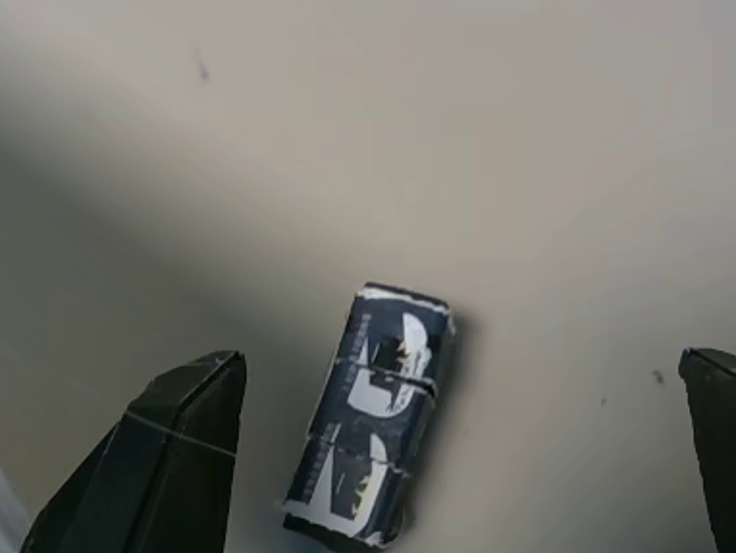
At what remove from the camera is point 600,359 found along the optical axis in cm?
13.0

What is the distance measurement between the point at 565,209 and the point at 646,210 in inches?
0.58

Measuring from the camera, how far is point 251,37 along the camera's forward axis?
16.6 cm

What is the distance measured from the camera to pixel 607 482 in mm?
123

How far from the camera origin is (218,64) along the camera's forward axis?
0.17 metres

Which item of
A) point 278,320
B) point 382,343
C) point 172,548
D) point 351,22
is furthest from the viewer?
point 351,22

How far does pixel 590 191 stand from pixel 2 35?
132 mm

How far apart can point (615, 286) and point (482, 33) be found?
0.06 m

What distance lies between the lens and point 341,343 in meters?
0.12

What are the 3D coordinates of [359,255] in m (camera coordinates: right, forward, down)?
(-0.002, 0.144, -0.004)

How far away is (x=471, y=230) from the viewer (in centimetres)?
14.3

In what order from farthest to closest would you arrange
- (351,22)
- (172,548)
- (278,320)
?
(351,22), (278,320), (172,548)

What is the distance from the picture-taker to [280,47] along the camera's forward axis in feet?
0.54

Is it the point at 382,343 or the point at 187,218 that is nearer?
the point at 382,343

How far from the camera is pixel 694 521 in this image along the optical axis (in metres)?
0.12

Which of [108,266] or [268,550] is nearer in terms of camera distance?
[268,550]

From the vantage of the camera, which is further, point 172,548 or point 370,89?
point 370,89

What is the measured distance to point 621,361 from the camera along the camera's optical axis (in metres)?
0.13

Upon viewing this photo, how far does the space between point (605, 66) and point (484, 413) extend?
73 millimetres

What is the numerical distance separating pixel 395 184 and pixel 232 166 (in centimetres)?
3.3

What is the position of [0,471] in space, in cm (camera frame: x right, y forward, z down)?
(-6.7, 13.9, 3.6)

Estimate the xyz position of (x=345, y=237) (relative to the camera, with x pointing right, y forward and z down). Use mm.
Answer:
(-4, 146, -7)

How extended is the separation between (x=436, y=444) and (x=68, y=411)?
0.07 metres
